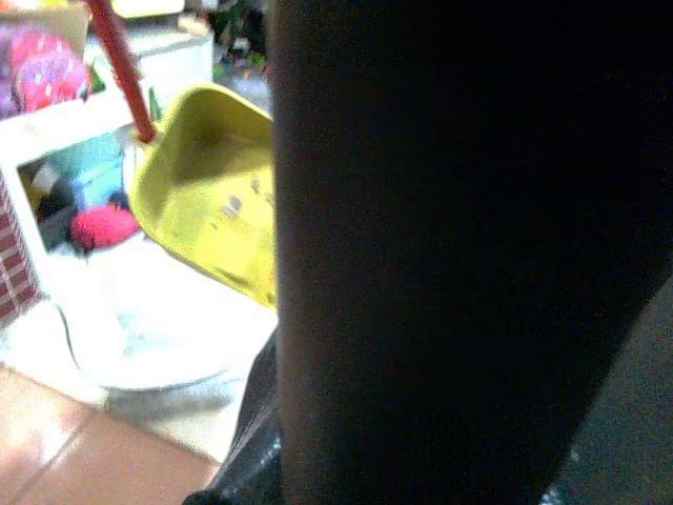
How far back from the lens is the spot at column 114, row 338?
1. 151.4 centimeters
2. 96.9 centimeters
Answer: 2
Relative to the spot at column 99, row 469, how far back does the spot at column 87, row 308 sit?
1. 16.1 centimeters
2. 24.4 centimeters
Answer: 2
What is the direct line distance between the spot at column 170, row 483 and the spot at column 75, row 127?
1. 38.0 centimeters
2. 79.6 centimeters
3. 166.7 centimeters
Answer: 2
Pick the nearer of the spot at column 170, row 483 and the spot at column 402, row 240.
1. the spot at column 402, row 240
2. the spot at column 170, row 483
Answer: 1
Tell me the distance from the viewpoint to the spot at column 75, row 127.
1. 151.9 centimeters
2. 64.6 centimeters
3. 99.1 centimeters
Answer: 3
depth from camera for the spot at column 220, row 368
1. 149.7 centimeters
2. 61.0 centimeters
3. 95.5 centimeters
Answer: 3
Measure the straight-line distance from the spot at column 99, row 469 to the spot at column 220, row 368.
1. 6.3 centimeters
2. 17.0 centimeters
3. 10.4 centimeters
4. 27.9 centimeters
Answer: 4
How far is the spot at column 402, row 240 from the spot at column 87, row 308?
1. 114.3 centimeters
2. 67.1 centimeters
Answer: 1
